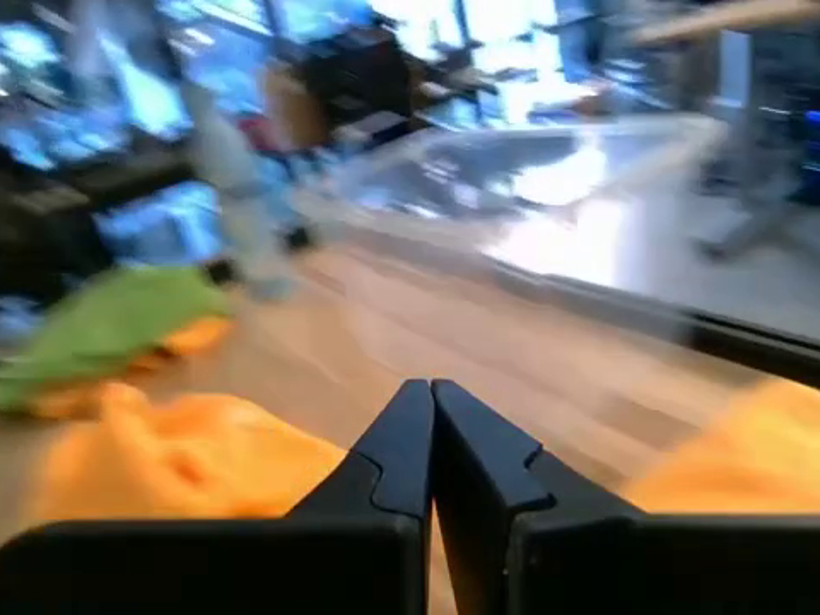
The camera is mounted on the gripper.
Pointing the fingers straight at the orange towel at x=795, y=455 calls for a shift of 16 centimeters to the right and 8 centimeters down.
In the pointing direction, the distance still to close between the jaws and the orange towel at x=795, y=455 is 9 centimeters.
